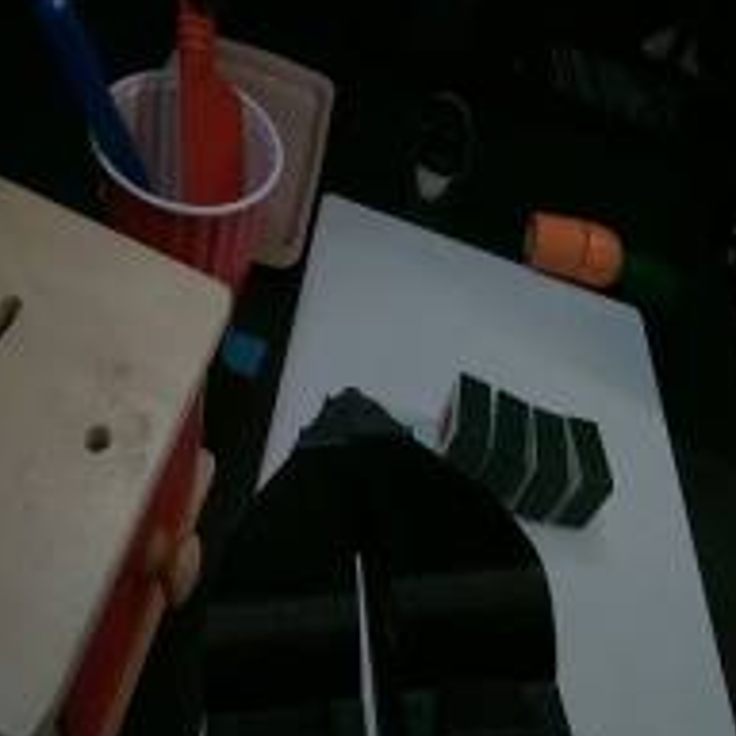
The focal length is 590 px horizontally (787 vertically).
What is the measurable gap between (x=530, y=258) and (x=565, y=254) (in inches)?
1.19

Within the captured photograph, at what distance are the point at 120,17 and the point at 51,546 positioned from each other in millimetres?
564

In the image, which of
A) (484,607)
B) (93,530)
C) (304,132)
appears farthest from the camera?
(304,132)

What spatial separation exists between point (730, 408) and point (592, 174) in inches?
9.85

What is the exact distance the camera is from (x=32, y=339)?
0.218m

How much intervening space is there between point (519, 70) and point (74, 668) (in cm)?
70.7

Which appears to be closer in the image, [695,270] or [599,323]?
[599,323]

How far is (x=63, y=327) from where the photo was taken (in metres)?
0.224

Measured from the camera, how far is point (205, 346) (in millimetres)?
236

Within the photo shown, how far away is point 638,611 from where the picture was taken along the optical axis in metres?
0.374

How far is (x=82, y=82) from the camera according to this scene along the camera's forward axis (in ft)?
0.838

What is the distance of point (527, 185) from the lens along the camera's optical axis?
24.37 inches

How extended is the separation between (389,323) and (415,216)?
12.1cm

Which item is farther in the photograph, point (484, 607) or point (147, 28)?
point (147, 28)

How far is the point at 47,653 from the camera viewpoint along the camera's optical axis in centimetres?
16.7

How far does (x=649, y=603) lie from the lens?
38.0cm

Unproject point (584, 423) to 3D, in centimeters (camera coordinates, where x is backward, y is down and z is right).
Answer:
(-38.4, 2.6, 13.6)

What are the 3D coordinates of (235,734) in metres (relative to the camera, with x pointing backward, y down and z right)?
(-0.071, 0.033, -0.016)

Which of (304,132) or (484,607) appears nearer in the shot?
(484,607)

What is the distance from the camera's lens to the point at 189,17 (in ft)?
0.971

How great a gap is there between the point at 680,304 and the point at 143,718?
525 mm

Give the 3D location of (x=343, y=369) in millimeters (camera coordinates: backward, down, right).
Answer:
(-417, 1, -18)

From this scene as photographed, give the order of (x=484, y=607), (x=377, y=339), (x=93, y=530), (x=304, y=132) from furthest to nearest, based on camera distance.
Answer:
(x=304, y=132)
(x=377, y=339)
(x=93, y=530)
(x=484, y=607)
